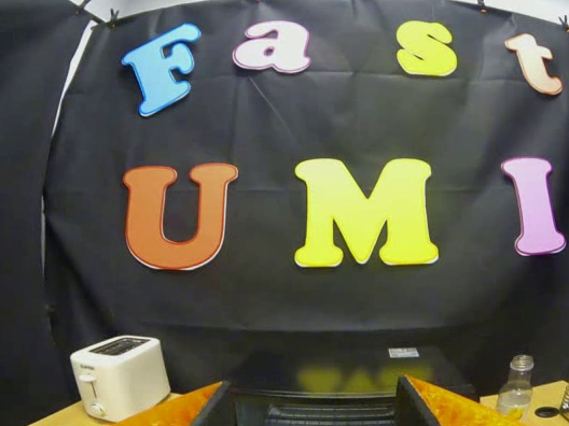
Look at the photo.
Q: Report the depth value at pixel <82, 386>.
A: 49.3 cm
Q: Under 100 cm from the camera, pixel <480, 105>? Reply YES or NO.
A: YES
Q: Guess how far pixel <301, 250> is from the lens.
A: 79.7 cm
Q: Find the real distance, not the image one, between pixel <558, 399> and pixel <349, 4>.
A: 134.0 cm
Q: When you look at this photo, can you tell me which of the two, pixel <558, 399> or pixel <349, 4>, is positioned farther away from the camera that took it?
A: pixel <349, 4>
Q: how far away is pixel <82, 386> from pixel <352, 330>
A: 60.7 cm
